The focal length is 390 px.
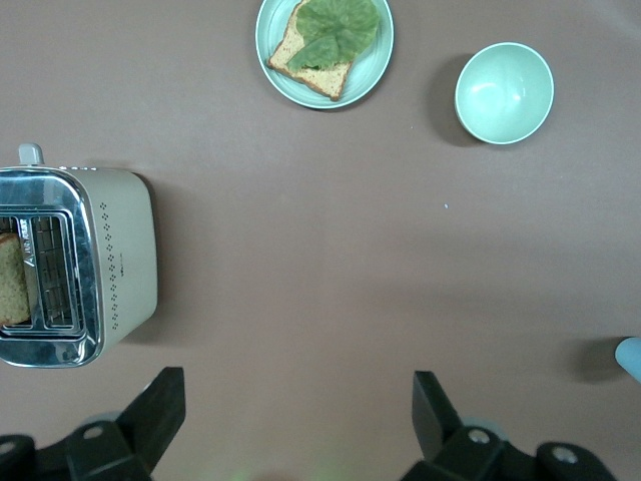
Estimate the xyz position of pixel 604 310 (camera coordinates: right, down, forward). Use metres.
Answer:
(0.465, 0.108, 0.637)

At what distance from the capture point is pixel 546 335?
0.647 metres

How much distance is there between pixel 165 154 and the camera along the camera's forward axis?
0.611 meters

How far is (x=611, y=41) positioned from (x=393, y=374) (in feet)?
2.006

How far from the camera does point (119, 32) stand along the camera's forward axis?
1.906ft

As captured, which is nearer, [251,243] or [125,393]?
[251,243]

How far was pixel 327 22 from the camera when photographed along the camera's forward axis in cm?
54.3

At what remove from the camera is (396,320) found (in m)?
0.649

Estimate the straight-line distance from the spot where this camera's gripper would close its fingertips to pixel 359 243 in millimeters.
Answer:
473

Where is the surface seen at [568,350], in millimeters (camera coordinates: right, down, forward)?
(413, 178, 650)

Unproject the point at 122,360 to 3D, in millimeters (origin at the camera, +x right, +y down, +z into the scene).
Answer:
(-351, 202, 673)

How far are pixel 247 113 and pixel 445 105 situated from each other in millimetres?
302

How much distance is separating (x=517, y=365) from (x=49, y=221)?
726mm

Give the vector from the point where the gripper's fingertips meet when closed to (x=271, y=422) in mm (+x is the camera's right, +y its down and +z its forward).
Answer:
(-82, 253, 523)

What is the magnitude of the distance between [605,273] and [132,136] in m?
0.790

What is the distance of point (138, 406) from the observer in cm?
11.9

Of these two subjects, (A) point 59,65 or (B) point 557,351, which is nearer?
(A) point 59,65

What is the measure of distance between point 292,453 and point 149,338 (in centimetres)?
32.7

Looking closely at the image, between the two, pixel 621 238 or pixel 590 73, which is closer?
pixel 590 73

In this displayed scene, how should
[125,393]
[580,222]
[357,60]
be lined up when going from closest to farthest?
1. [357,60]
2. [580,222]
3. [125,393]

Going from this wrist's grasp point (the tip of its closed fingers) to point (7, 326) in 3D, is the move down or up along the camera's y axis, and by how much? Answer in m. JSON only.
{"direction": "down", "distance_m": 0.038}

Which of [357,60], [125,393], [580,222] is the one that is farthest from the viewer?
[125,393]

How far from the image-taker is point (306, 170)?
2.002 ft

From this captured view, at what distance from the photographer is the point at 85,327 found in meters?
0.481

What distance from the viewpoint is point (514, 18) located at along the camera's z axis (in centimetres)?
56.5

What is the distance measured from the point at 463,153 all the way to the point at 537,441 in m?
0.521

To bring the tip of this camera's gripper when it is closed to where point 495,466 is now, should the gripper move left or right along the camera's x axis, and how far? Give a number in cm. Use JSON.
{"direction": "right", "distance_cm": 5.2}
